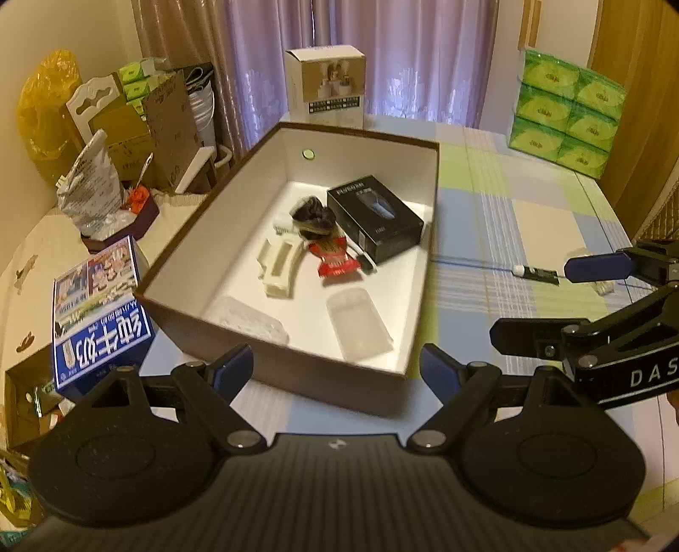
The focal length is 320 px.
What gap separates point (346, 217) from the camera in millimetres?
400

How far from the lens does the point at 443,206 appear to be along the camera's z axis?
466 millimetres

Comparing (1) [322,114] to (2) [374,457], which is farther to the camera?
(1) [322,114]

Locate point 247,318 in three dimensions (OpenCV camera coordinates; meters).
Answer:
(-0.095, 0.046, 0.319)

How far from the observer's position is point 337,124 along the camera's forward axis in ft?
1.820

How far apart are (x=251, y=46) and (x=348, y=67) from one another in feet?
2.151

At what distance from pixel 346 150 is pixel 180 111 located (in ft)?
2.970

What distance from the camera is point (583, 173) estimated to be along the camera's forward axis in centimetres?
55.4

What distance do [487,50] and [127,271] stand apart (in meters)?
1.459

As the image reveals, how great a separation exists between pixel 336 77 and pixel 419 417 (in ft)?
1.727

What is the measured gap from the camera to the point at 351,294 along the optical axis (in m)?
0.355

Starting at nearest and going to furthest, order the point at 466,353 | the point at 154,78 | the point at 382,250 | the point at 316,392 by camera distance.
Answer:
1. the point at 316,392
2. the point at 466,353
3. the point at 382,250
4. the point at 154,78

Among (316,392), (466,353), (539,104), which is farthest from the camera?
(539,104)

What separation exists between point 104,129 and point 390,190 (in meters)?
0.983

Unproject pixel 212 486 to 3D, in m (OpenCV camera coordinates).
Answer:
(-0.023, 0.039, 0.046)

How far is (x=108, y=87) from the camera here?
0.855 meters

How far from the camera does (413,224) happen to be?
37.8 cm

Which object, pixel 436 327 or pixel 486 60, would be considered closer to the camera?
pixel 436 327

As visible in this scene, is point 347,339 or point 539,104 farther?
point 539,104

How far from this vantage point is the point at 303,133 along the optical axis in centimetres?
42.5

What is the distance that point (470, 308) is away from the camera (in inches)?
13.94

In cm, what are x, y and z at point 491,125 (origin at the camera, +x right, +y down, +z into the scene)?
(66.0, -64.5, 115.6)

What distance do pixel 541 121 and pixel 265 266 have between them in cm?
62.2
